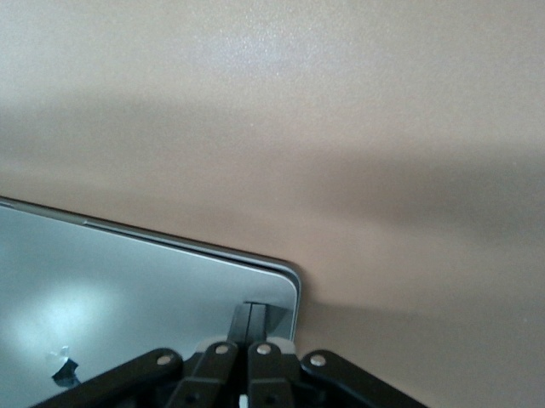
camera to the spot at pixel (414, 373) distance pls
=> 16.3 centimetres
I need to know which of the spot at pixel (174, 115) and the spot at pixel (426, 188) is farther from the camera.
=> The spot at pixel (174, 115)
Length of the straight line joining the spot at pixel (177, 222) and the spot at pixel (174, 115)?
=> 5.6 centimetres
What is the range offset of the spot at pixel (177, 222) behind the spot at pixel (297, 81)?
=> 3.6 centimetres
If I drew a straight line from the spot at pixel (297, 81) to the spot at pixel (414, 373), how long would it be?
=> 15.2 centimetres
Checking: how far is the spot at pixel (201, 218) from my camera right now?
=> 17.2 centimetres
